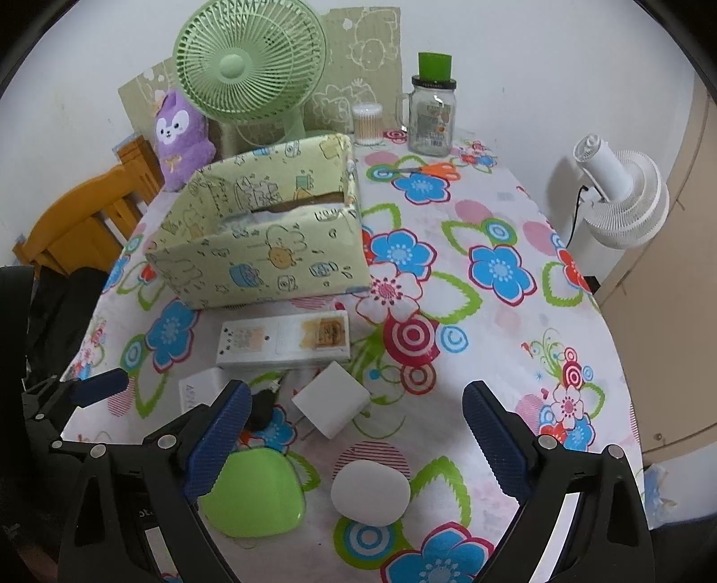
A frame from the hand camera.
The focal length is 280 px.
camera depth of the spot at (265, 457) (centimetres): 18.3
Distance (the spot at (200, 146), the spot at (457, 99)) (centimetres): 52.6
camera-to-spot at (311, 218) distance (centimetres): 18.6
